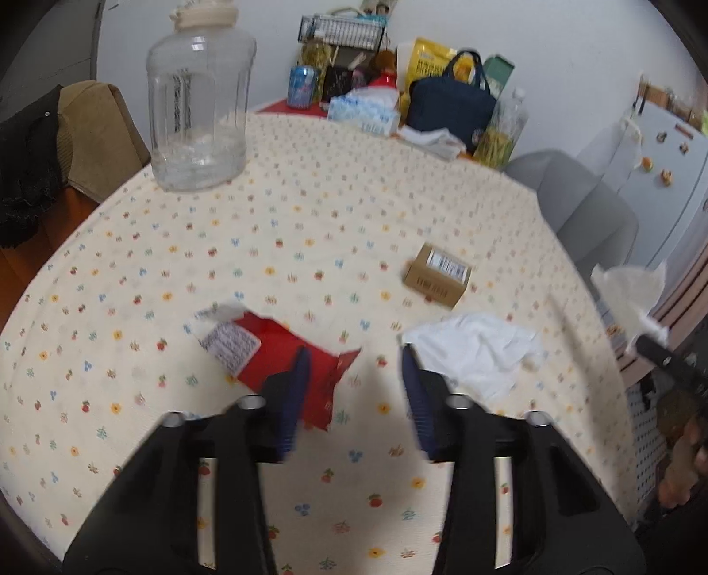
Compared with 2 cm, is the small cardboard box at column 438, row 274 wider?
yes
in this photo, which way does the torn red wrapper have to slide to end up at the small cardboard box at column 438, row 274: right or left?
right
